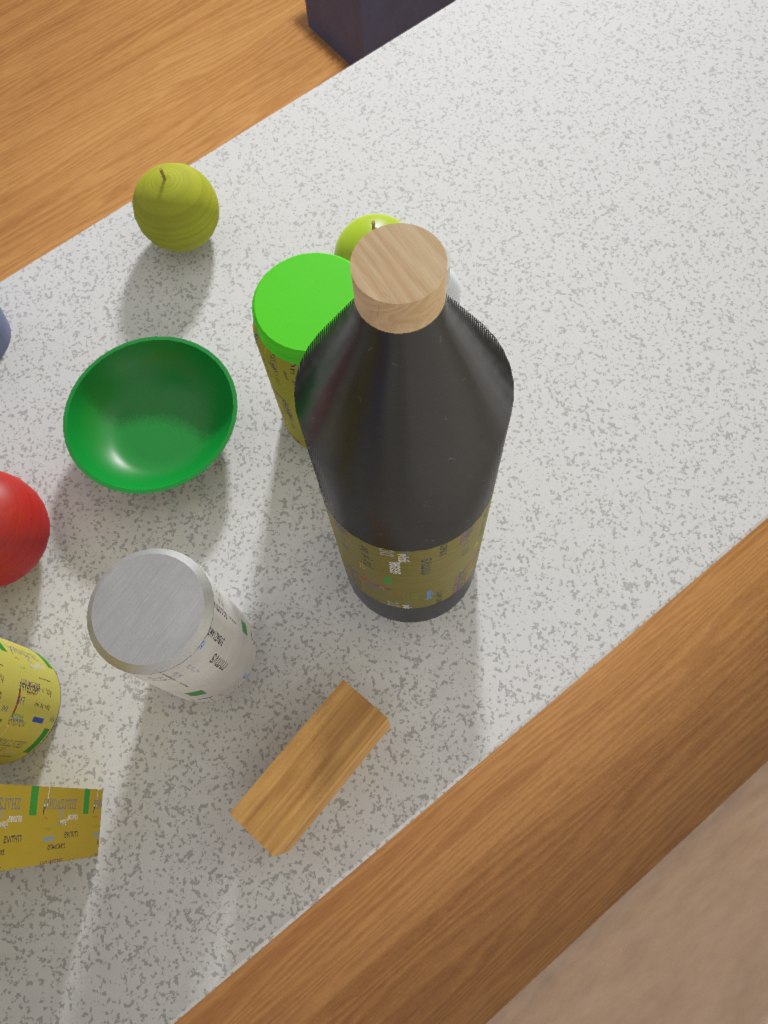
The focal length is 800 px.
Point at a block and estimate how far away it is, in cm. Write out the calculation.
Location: (311, 769)
Edges: (254, 837), (369, 702)
Size in the image = sqrt((369 - 254)^2 + (837 - 702)^2) = 177 px
Actual size: about 9.5 cm
Depth = focal length * actual size / size in the image = 800 * 9.5 / 177 = 42.9 cm
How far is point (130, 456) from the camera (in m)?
0.567
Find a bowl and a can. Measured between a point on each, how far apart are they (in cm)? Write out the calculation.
Bowl: pixel (150, 415), depth: about 57.8 cm
Can: pixel (171, 626), depth: about 40.2 cm
Difference across the image: about 14.2 cm
Depth difference = 57.8 - 40.2 = 17.6 cm
Distance = sqrt(difference across the image^2 + depth difference^2) = sqrt(14.2^2 + 17.6^2) = 22.6 cm
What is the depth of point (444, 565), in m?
0.412
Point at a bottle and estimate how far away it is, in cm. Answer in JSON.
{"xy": [405, 426], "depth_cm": 28.3}
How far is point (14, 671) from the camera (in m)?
0.454
